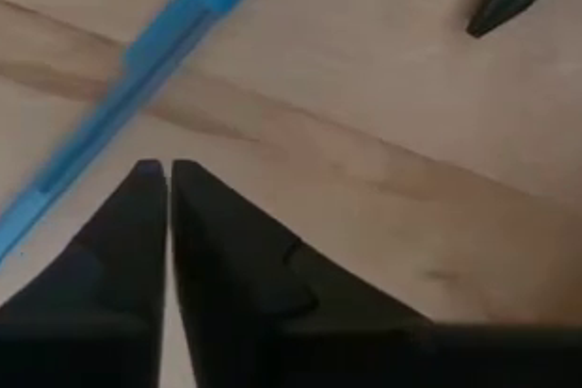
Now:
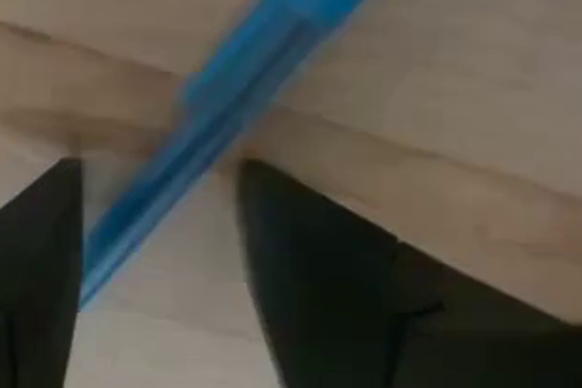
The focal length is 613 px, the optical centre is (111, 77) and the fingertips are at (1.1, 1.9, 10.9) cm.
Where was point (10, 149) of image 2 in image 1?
[0, 92]
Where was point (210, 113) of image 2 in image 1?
[141, 72]
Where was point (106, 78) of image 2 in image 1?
[71, 43]
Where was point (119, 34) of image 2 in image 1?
[80, 12]
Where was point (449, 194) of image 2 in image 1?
[314, 140]
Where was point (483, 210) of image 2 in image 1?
[339, 153]
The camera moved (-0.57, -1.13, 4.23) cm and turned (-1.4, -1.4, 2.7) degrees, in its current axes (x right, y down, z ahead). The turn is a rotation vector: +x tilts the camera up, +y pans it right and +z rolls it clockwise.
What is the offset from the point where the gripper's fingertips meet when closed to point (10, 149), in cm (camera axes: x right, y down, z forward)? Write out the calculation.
In image 1: (0, 92)
Lens distortion: small
Corrected for the turn = (0, 92) rotated by (1.4, 1.4, -2.7) degrees = (16, 82)
Parallax in y = 82 - 149 = -67 px
Pixels from centre = 82 - 77 = 5 px
Depth = (focal length * move down - pixels from centre * move ahead) / parallax = (613 * (-1.13) - 5 * 4.23) / (-67) = (-692.69 - 21.15) / (-67) = -713.84 / (-67) = 10.7 cm
Right of the camera = (x - centre x) * depth / focal length = (10 - 111) * 10.7 / 613 = -1.8 cm
Down from the camera = (y - centre y) * depth / focal length = (149 - 77) * 10.7 / 613 = 1.3 cm
From the fingertips = (right, down, depth) - fingertips = (-1.8, 1.3, 10.7) - (1.1, 1.9, 10.9) = (-2.9, -0.6, -0.2) cm
Between the fingers? maybe
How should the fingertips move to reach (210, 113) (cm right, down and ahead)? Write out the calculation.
In image 1: (141, 72)
Lens distortion: small
Corrected for the turn = (141, 72) rotated by (1.4, 1.4, -2.7) degrees = (155, 55)
Parallax in y = 55 - 113 = -58 px
Pixels from centre = 55 - 77 = -22 px
Depth = (focal length * move down - pixels from centre * move ahead) / parallax = (613 * (-1.13) - (-22) * 4.23) / (-58) = (-692.69 - (-93.06)) / (-58) = -599.63 / (-58) = 10.3 cm
Right of the camera = (x - centre x) * depth / focal length = (210 - 111) * 10.3 / 613 = 1.7 cm
Down from the camera = (y - centre y) * depth / focal length = (113 - 77) * 10.3 / 613 = 0.6 cm
From the fingertips = (right, down, depth) - fingertips = (1.7, 0.6, 10.3) - (1.1, 1.9, 10.9) = (0.6, -1.3, -0.6) cm
Between the fingers? maybe
